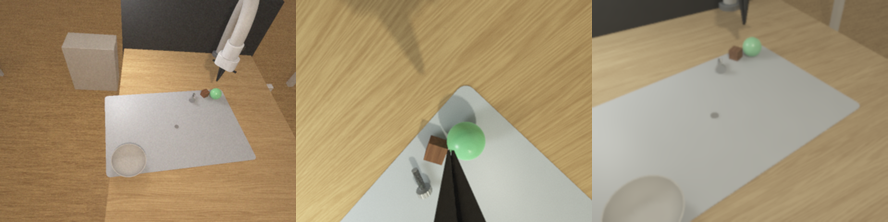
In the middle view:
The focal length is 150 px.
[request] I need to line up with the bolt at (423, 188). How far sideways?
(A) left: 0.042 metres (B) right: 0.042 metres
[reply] (A)
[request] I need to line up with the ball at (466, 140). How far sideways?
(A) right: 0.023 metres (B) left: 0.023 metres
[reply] (A)
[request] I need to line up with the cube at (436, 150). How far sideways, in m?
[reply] left: 0.018 metres
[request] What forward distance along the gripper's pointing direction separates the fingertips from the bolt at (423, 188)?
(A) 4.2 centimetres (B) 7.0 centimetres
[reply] (B)
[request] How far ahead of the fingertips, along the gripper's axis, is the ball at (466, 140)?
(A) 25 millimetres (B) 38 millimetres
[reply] (B)
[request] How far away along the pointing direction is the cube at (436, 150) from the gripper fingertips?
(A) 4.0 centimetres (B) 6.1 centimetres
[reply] (B)
